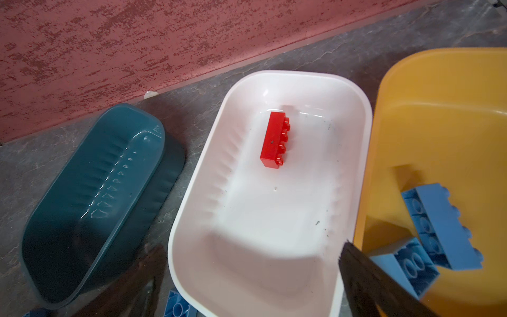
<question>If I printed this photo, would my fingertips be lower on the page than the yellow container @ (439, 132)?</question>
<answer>yes</answer>
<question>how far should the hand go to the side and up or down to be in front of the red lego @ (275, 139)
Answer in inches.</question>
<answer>1.3 to the right, then 0.1 up</answer>
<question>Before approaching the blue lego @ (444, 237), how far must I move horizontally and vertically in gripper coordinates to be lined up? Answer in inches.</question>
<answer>6.4 to the right, then 1.4 down</answer>
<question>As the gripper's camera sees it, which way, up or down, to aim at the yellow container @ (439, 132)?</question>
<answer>up</answer>
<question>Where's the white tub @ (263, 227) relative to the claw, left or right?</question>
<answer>right</answer>
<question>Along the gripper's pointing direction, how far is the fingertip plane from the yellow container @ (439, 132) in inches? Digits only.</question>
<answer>4.8</answer>
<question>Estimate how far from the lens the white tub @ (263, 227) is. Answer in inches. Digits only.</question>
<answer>8.7</answer>
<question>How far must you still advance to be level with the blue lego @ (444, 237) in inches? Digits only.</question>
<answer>1.5</answer>
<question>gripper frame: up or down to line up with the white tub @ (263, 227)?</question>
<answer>down</answer>
